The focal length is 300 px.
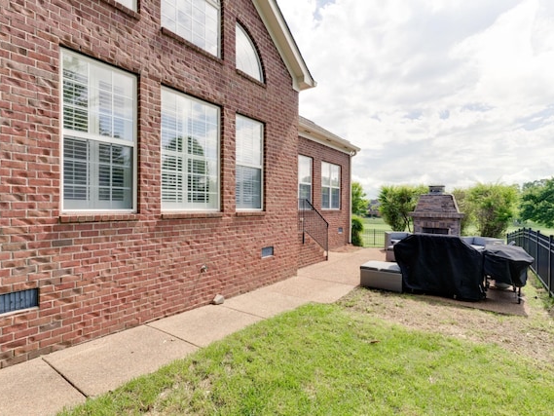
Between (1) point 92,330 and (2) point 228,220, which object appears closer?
(1) point 92,330

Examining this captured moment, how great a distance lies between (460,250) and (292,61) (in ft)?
19.2

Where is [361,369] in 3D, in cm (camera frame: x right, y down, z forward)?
(92, 176, 335)

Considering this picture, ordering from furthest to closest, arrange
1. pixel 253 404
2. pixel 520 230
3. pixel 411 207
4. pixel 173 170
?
pixel 411 207 → pixel 520 230 → pixel 173 170 → pixel 253 404

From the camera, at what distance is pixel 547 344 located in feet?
14.1

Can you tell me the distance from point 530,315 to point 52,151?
7.88 m

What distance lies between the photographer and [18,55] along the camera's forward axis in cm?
333

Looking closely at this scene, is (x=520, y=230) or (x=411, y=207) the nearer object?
(x=520, y=230)

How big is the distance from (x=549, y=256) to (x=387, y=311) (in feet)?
14.6

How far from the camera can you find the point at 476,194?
17.8 meters

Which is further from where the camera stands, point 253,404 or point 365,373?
point 365,373

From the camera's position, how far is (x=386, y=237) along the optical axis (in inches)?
518

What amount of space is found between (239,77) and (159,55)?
1.91 m

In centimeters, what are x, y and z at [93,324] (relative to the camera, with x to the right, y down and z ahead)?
(-244, 156, 399)

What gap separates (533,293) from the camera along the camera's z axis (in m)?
7.06

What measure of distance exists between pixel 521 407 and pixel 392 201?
1714 centimetres

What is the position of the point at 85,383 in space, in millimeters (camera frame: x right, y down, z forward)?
(-1931, 1762, 3007)

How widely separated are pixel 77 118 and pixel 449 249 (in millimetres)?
7053

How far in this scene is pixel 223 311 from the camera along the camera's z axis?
5309mm

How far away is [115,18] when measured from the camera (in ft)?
13.9

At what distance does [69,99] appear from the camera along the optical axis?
387 centimetres

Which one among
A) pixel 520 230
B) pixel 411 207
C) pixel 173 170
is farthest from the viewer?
pixel 411 207

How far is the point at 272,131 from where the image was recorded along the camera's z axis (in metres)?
7.33
